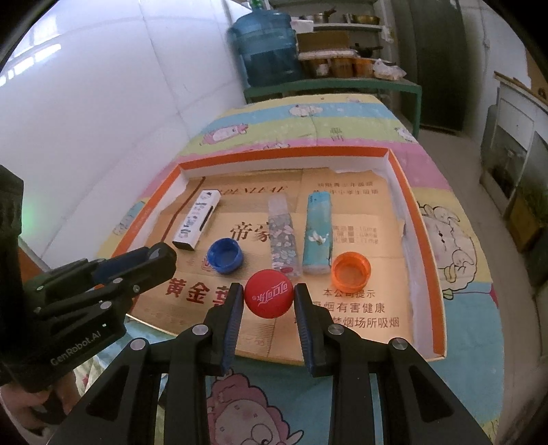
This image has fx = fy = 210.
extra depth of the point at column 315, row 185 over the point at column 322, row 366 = 17.0 cm
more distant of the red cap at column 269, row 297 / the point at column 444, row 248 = the point at column 444, row 248
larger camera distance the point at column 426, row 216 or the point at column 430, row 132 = the point at column 430, row 132
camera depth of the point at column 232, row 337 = 8.3 cm
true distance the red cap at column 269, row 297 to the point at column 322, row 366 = 5.5 cm
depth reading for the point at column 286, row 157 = 25.3 cm
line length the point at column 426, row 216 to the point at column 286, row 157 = 18.0 cm
